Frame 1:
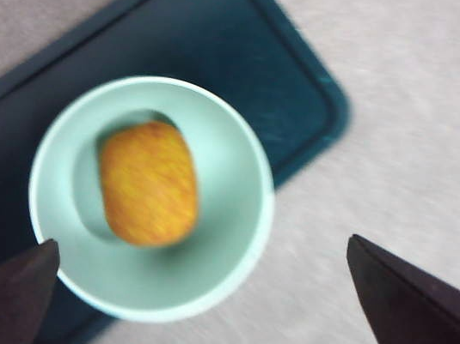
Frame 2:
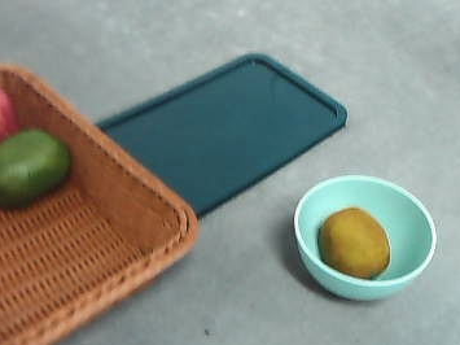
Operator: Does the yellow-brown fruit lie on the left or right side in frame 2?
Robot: Right.
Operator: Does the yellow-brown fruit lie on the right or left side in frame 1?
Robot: Left.
